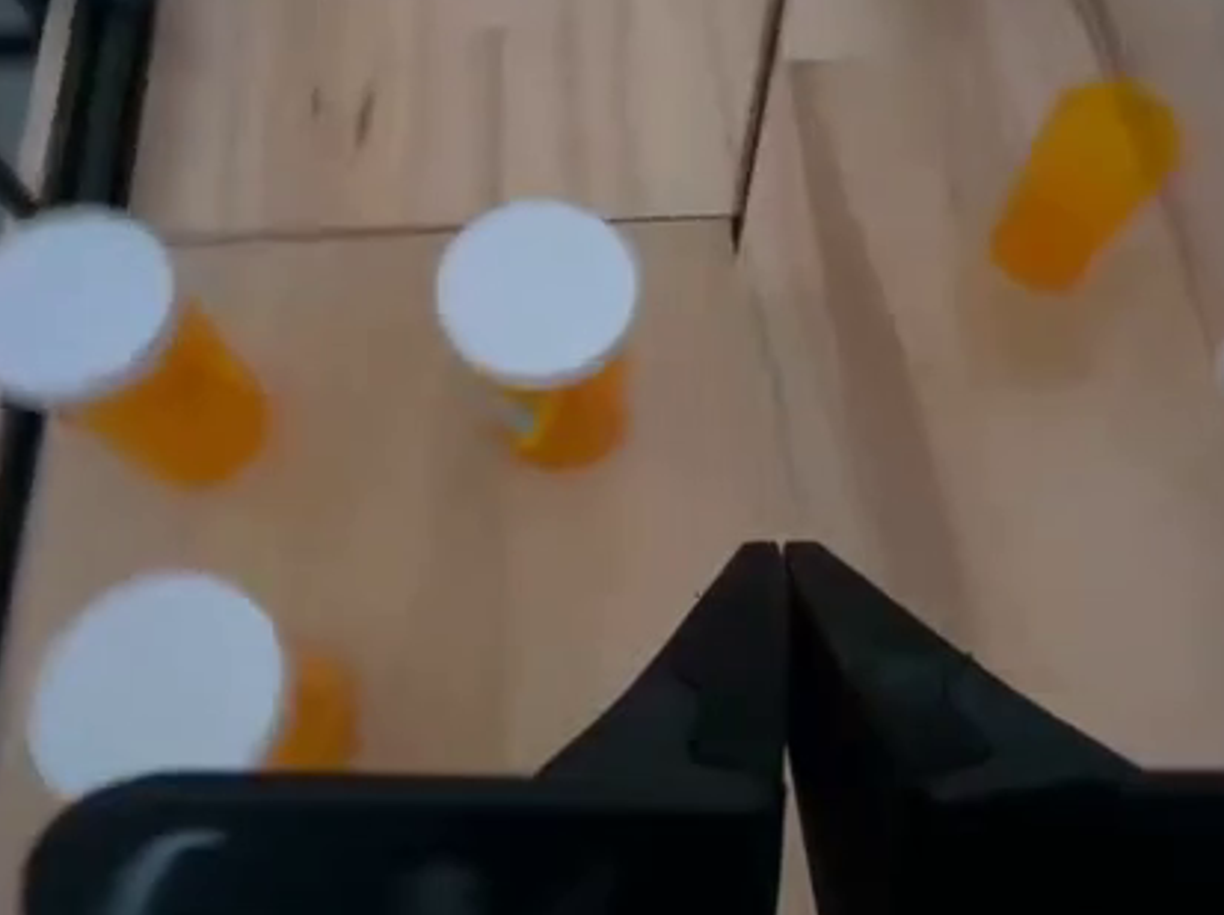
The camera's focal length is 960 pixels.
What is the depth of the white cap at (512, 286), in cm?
21.1
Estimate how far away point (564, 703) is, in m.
0.241
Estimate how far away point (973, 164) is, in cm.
37.3
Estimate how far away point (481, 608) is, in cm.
24.9
